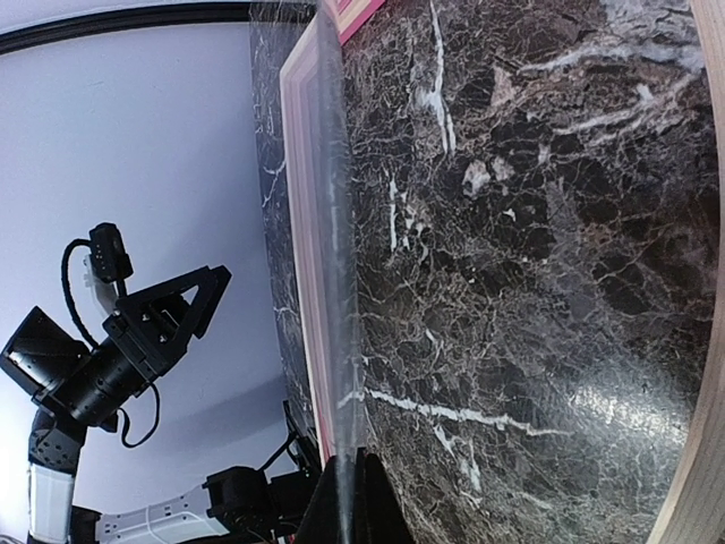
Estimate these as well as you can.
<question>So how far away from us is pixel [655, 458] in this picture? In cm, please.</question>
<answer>7.7 cm</answer>
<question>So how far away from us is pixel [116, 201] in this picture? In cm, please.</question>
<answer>54.6 cm</answer>
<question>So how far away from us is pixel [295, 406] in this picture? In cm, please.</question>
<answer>57.8 cm</answer>
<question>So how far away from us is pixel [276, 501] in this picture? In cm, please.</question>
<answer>44.3 cm</answer>
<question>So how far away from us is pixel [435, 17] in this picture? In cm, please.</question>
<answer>13.9 cm</answer>
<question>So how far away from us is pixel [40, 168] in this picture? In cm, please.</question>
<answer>48.8 cm</answer>
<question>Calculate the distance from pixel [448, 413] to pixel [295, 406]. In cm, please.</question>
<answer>44.3 cm</answer>
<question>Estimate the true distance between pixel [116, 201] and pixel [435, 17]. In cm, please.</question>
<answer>58.6 cm</answer>
